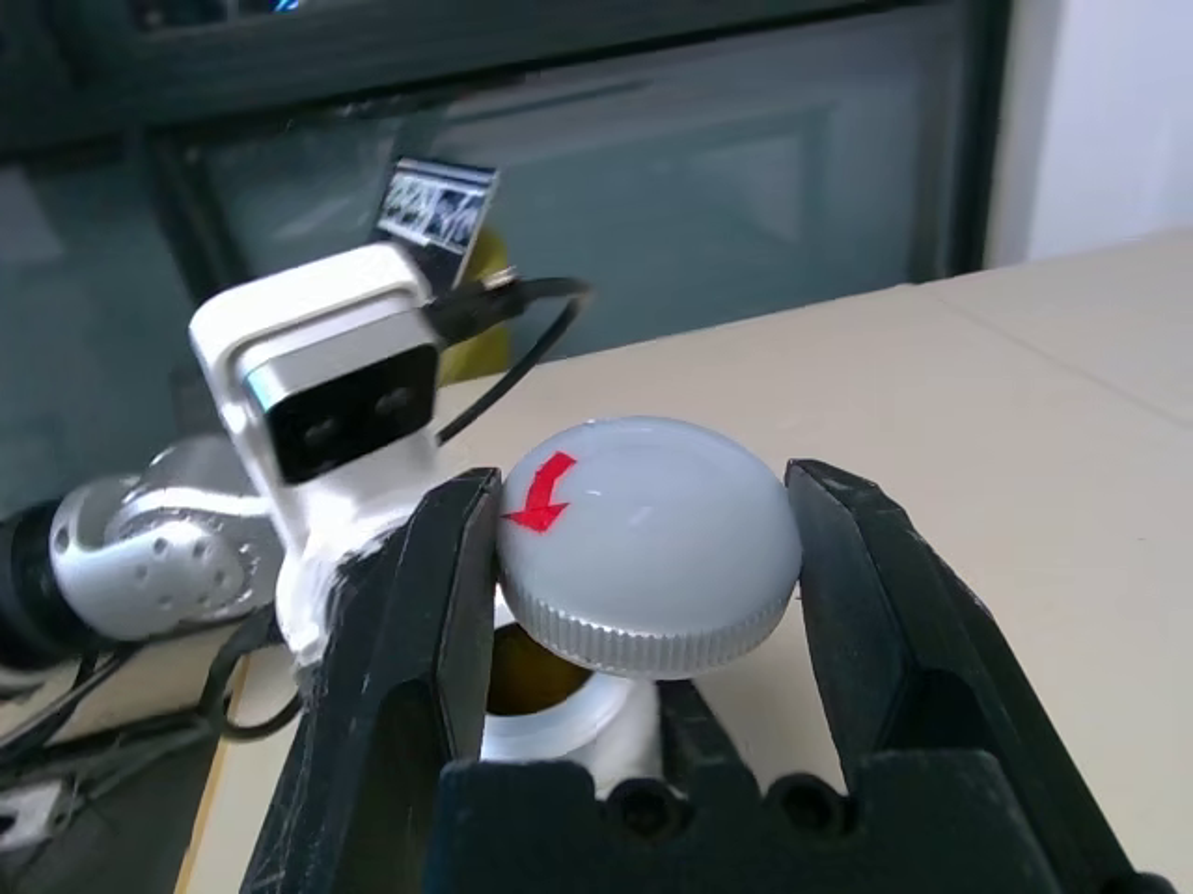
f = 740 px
How wide is the cap at (647, 539), for grasping purposes?
Around 4.9 cm, I'd say.
What's the depth of the cap at (647, 539) in this frame?
That's 11.5 cm.
